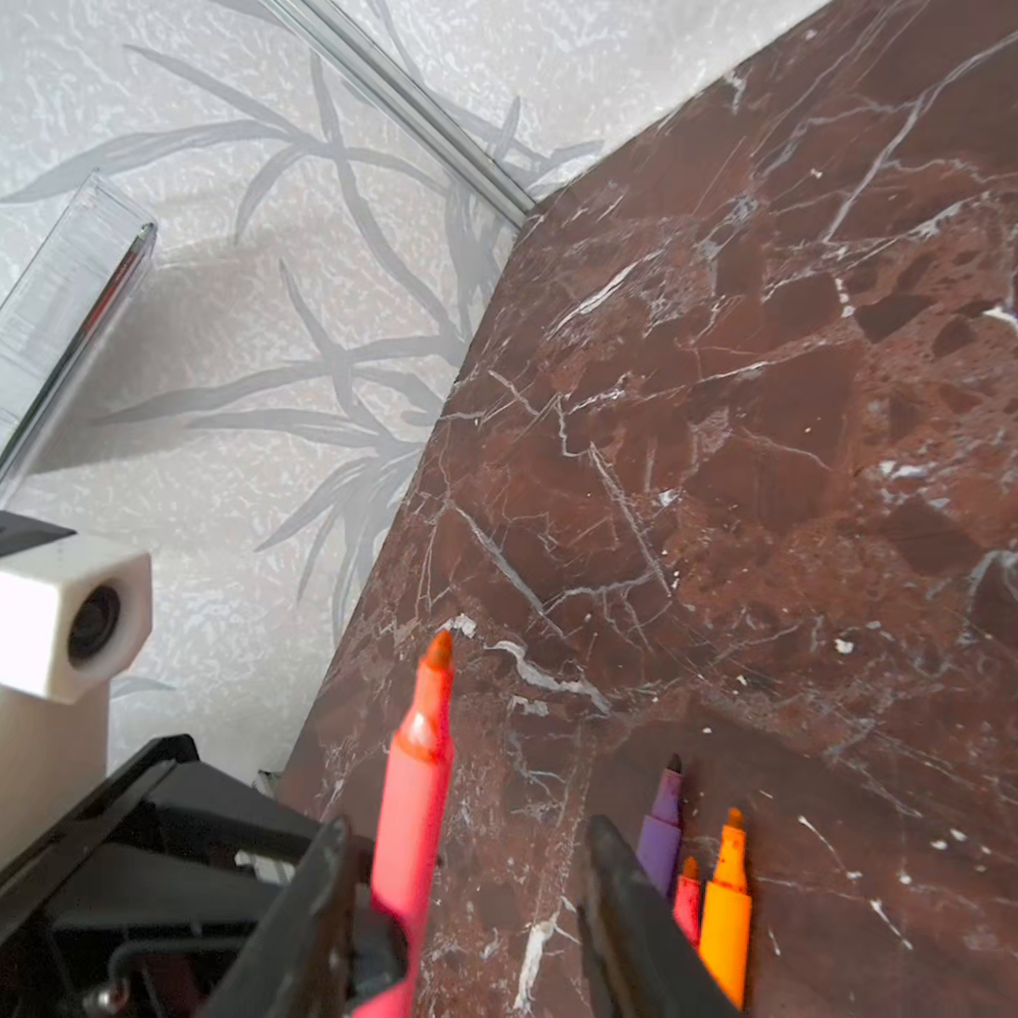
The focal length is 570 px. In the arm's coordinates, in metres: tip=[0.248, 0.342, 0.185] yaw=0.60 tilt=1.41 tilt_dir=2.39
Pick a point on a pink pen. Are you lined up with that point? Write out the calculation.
Pink pen: at (422, 747)
Where the gripper would land if it went straight down: (924, 982)
Error right in the image ~ -0.021 m
Error up in the image ~ 0.025 m
Image right, in the arm's axes = (cos(yaw), sin(yaw)) = (cos(0.60), sin(0.60)) = (0.825, 0.565)
Image up, in the arm's axes = (-sin(yaw), cos(yaw)) = (-0.565, 0.825)
Move = error right * image right + error up * image up = -0.021 * (0.825, 0.565) + 0.025 * (-0.565, 0.825) = (-0.031, 0.009) m
New position = tip + move = (0.248, 0.342) + (-0.031, 0.009) = (0.217, 0.351) m
Length of the move = sqrt((-0.031)**2 + 0.009**2) = 0.032 m
Lined up (within 0.02 m)? 0.032 >= 0.02, so no
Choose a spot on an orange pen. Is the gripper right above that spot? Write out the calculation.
Orange pen: at (727, 909)
Where the gripper would land if it went straight down: (924, 982)
Error right in the image ~ -0.048 m
Error up in the image ~ 0.026 m
Image right, in the arm's axes = (cos(yaw), sin(yaw)) = (cos(0.60), sin(0.60)) = (0.825, 0.565)
Image up, in the arm's axes = (-sin(yaw), cos(yaw)) = (-0.565, 0.825)
Move = error right * image right + error up * image up = -0.048 * (0.825, 0.565) + 0.026 * (-0.565, 0.825) = (-0.054, -0.006) m
New position = tip + move = (0.248, 0.342) + (-0.054, -0.006) = (0.194, 0.336) m
Length of the move = sqrt((-0.054)**2 + (-0.006)**2) = 0.054 m
Lined up (within 0.02 m)? 0.054 >= 0.02, so no
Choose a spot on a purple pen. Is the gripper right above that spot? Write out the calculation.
Purple pen: at (659, 836)
Where the gripper would land if it went straight down: (924, 982)
Error right in the image ~ -0.068 m
Error up in the image ~ 0.054 m
Image right, in the arm's axes = (cos(yaw), sin(yaw)) = (cos(0.60), sin(0.60)) = (0.825, 0.565)
Image up, in the arm's axes = (-sin(yaw), cos(yaw)) = (-0.565, 0.825)
Move = error right * image right + error up * image up = -0.068 * (0.825, 0.565) + 0.054 * (-0.565, 0.825) = (-0.087, 0.006) m
New position = tip + move = (0.248, 0.342) + (-0.087, 0.006) = (0.161, 0.348) m
Length of the move = sqrt((-0.087)**2 + 0.006**2) = 0.087 m
Lined up (within 0.02 m)? 0.087 >= 0.02, so no
